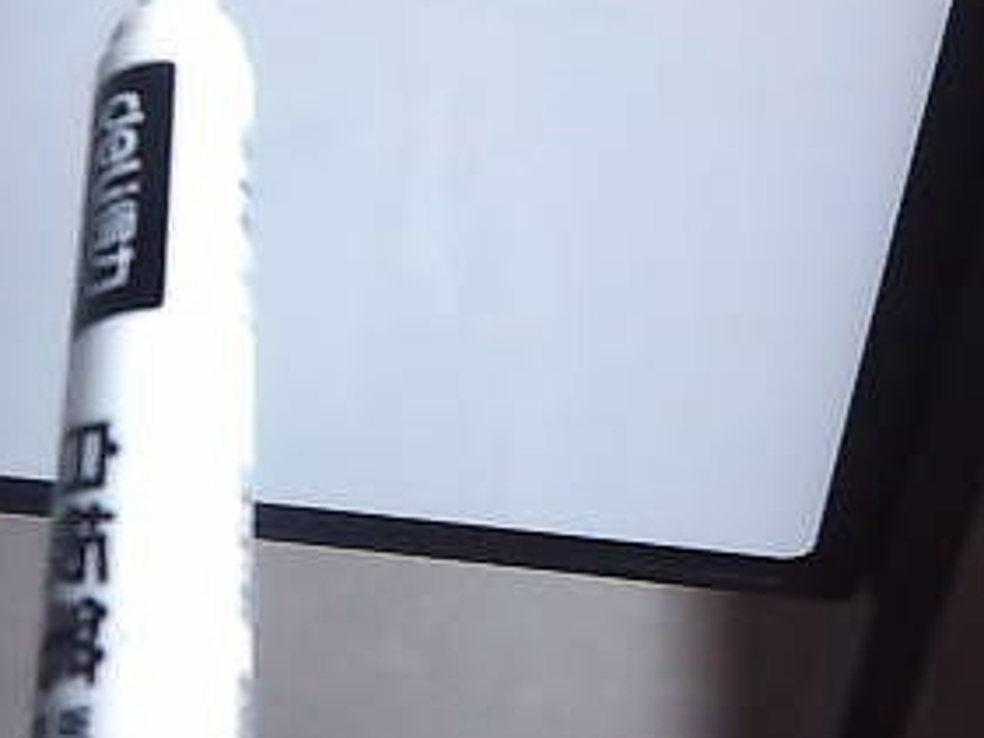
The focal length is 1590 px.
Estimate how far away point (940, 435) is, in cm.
45.0
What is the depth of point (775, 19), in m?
0.402
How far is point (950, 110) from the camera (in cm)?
40.3
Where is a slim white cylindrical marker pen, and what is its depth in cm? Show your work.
Pixel: (148, 641)
Edge pixels: (56, 492), (251, 512)
Span in the image = sqrt((251 - 56)**2 + (512 - 492)**2) = 196 px
True span ~ 1.4 cm
Distance = focal length * true span / span in the image = 1590 * 1.4 / 196 = 11.4 cm
